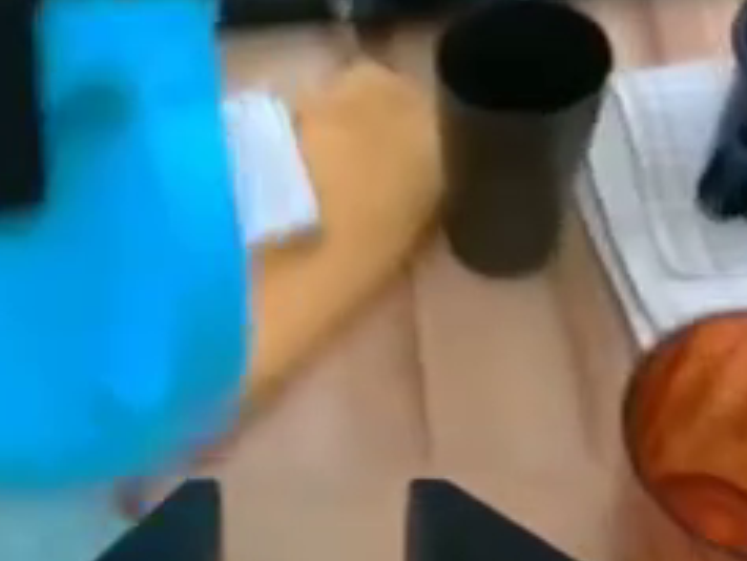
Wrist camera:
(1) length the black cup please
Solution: 5.3 in
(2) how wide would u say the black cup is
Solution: 2.4 in
